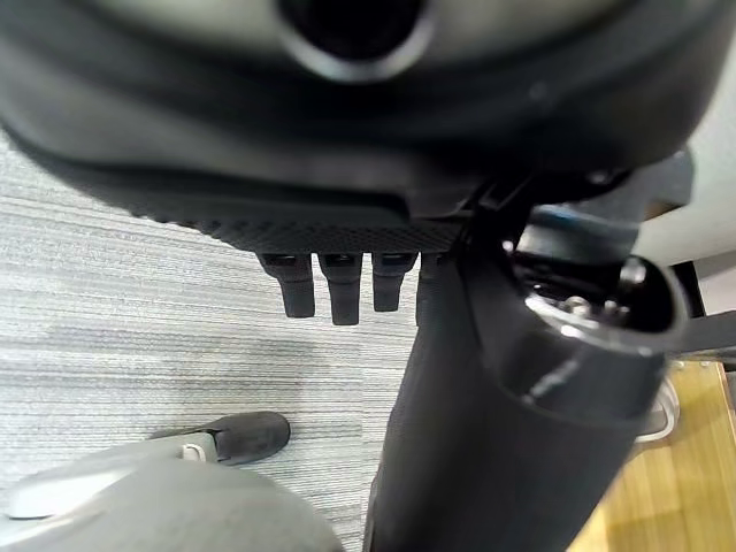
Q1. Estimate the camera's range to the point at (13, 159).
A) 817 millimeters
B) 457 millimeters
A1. B

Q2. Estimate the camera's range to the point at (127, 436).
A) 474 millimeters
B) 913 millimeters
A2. A

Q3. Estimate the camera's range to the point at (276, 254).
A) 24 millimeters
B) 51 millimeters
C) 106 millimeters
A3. C

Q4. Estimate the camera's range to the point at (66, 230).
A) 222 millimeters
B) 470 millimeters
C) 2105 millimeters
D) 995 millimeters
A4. B

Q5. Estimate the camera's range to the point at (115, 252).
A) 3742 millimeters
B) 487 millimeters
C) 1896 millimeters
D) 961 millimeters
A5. B

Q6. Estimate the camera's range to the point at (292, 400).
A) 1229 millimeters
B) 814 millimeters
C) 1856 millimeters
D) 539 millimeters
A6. D

